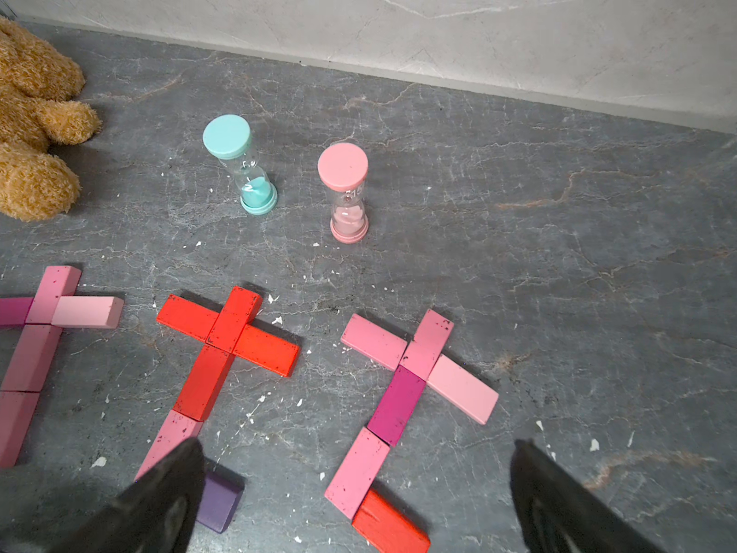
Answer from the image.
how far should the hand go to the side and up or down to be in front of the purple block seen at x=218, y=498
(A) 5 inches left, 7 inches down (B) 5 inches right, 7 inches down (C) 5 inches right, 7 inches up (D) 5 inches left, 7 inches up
A
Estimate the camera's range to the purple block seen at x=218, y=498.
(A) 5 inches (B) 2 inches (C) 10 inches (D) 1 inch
C
